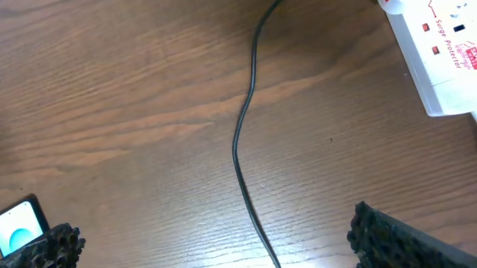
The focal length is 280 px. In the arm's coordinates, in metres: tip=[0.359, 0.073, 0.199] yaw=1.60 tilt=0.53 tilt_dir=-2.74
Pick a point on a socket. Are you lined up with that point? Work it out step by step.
Socket: pixel (435, 46)
Going straight down, the gripper lands at: (244, 182)
Offset right in the image ≈ 0.168 m
Offset up in the image ≈ 0.126 m
Image right, in the arm's axes = (cos(yaw), sin(yaw)) = (cos(1.60), sin(1.60)) = (-0.029, 1.000)
Image up, in the arm's axes = (-sin(yaw), cos(yaw)) = (-1.000, -0.029)
Move = offset right * image right + offset up * image up = 0.168 * (-0.029, 1.000) + 0.126 * (-1.000, -0.029) = (-0.131, 0.164) m
Goal = tip + move = (0.359, 0.073) + (-0.131, 0.164) = (0.228, 0.237) m
Distance to move = sqrt((-0.131)^2 + 0.164^2) = 0.210 m
Lined up (within 0.02 m)? 0.210 >= 0.02, so no
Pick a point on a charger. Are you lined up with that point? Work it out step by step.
Charger: pixel (236, 133)
Going straight down, the gripper lands at: (244, 182)
Offset right in the image ≈ -0.008 m
Offset up in the image ≈ 0.053 m
Image right, in the arm's axes = (cos(yaw), sin(yaw)) = (cos(1.60), sin(1.60)) = (-0.029, 1.000)
Image up, in the arm's axes = (-sin(yaw), cos(yaw)) = (-1.000, -0.029)
Move = offset right * image right + offset up * image up = -0.008 * (-0.029, 1.000) + 0.053 * (-1.000, -0.029) = (-0.053, -0.010) m
Goal = tip + move = (0.359, 0.073) + (-0.053, -0.010) = (0.306, 0.063) m
Distance to move = sqrt((-0.053)^2 + (-0.010)^2) = 0.054 m
Lined up (within 0.02 m)? 0.054 >= 0.02, so no
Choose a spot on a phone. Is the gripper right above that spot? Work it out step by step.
Phone: pixel (17, 226)
Going straight down, the gripper lands at: (244, 182)
Offset right in the image ≈ -0.288 m
Offset up in the image ≈ -0.065 m
Image right, in the arm's axes = (cos(yaw), sin(yaw)) = (cos(1.60), sin(1.60)) = (-0.029, 1.000)
Image up, in the arm's axes = (-sin(yaw), cos(yaw)) = (-1.000, -0.029)
Move = offset right * image right + offset up * image up = -0.288 * (-0.029, 1.000) + (-0.065) * (-1.000, -0.029) = (0.073, -0.286) m
Goal = tip + move = (0.359, 0.073) + (0.073, -0.286) = (0.432, -0.213) m
Distance to move = sqrt(0.073^2 + (-0.286)^2) = 0.295 m
Lined up (within 0.02 m)? 0.295 >= 0.02, so no
